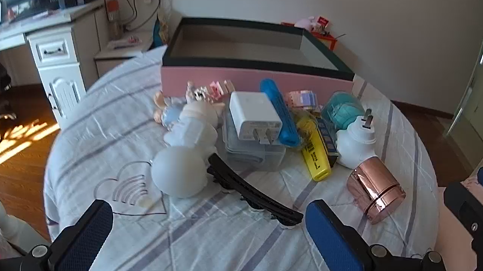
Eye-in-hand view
To place the white figurine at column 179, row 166 at the white charger, the robot would have to move it horizontally to the right in the image.
Vertical direction in the photo, the white charger to the pink cardboard box at column 207, row 50: up.
the on-screen vertical direction for getting the white figurine to the white charger is up
